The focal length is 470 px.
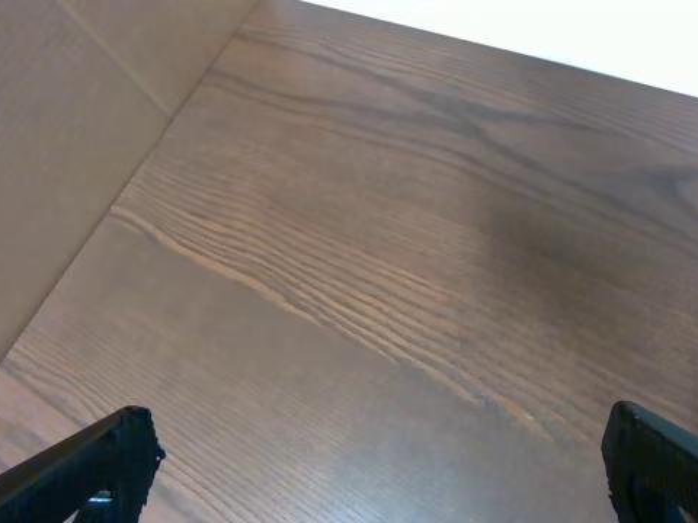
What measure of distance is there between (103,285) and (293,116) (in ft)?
0.91

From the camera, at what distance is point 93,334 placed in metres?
0.49

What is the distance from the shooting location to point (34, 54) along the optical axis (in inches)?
16.79

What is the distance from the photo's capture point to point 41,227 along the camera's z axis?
0.49 metres

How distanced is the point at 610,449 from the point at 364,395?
334 millimetres

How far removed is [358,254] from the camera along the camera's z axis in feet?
1.50

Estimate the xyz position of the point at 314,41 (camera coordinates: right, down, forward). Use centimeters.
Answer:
(-4.1, -26.7, 57.3)

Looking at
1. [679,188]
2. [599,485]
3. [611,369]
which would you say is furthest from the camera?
[679,188]

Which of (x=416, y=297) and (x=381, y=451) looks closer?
(x=381, y=451)

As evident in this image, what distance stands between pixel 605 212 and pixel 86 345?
523mm

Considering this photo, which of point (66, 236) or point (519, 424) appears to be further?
point (66, 236)

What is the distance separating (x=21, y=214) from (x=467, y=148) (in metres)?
0.44

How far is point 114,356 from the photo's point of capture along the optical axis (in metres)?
0.48

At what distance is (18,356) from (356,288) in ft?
1.21

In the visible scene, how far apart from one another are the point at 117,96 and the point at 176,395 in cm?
31.8

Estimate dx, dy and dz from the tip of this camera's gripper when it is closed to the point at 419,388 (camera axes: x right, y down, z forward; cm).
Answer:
(5.7, 7.4, 30.4)

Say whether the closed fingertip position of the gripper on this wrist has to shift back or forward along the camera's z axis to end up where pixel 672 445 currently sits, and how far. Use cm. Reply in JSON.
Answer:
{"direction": "back", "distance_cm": 2.5}

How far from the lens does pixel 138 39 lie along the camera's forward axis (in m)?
0.50

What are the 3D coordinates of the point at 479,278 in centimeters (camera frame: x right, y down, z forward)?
(11.8, 1.5, 42.1)

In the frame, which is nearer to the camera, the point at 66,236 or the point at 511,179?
the point at 511,179

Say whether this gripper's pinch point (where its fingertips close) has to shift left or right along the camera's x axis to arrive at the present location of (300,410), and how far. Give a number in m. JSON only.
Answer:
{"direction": "left", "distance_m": 0.045}

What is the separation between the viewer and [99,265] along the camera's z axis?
52.5 cm

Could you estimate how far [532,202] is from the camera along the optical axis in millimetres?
435

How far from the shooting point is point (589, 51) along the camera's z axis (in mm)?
478

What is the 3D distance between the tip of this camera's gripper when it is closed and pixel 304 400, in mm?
339

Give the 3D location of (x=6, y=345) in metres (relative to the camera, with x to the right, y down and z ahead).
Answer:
(-0.361, 0.088, 0.508)

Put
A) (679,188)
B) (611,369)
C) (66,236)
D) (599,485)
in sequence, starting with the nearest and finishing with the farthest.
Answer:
(599,485), (611,369), (679,188), (66,236)
